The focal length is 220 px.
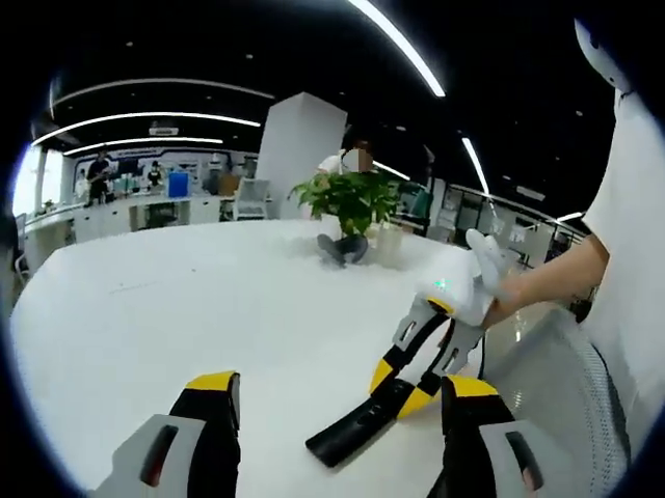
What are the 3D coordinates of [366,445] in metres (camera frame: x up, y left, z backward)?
(-0.180, -0.022, -0.168)

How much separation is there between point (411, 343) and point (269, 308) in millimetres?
261

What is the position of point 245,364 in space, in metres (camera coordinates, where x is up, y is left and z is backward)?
(-0.125, 0.127, -0.244)

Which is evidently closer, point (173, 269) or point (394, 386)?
point (394, 386)

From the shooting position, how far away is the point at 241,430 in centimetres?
15.7

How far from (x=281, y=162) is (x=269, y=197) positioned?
0.532 m

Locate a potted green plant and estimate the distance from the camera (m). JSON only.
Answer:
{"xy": [348, 202], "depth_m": 0.689}

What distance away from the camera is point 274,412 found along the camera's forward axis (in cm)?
19.0

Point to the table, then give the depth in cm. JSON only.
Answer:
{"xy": [208, 301], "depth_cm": 35.2}

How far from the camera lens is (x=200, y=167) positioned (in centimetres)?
387.2

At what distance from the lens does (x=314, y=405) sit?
21.2cm

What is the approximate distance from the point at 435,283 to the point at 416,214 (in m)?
1.817

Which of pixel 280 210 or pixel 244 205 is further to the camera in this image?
pixel 280 210

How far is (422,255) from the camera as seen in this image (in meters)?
1.004

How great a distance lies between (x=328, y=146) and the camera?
2900mm

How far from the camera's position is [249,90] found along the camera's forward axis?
2.422m

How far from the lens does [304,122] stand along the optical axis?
2515 mm

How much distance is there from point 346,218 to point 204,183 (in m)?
2.871

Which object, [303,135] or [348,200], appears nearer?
[348,200]
